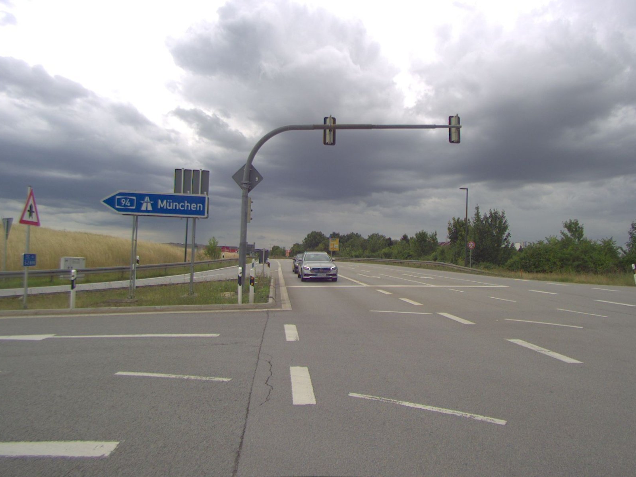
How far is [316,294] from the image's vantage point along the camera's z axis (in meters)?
12.6

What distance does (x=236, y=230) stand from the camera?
13671 millimetres

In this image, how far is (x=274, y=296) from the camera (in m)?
11.9

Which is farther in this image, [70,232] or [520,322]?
[70,232]

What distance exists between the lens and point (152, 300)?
1091cm

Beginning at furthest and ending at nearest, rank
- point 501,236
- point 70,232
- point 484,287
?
point 501,236 > point 70,232 > point 484,287

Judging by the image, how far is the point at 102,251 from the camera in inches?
1188

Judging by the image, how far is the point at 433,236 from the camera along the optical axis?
183 ft

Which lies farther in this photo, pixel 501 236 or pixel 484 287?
pixel 501 236

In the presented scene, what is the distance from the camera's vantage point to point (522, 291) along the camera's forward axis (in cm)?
1405

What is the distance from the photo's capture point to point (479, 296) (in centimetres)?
1232

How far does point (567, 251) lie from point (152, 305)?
3198cm

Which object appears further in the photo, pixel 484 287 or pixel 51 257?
pixel 51 257

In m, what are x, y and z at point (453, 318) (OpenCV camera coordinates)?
(2.98, 1.68, 8.56)

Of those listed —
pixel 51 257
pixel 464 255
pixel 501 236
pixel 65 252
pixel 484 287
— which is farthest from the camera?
pixel 464 255

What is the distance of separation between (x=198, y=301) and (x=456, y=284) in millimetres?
11057

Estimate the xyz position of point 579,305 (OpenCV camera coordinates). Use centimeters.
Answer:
(717, 177, 1069)

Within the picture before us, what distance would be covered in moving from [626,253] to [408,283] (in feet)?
70.7

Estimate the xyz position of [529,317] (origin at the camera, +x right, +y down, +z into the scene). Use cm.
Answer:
(472, 168, 870)

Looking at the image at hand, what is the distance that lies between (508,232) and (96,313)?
37.8 metres

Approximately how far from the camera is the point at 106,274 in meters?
23.0

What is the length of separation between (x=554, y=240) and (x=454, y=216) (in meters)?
15.4

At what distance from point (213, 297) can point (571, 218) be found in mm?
31378
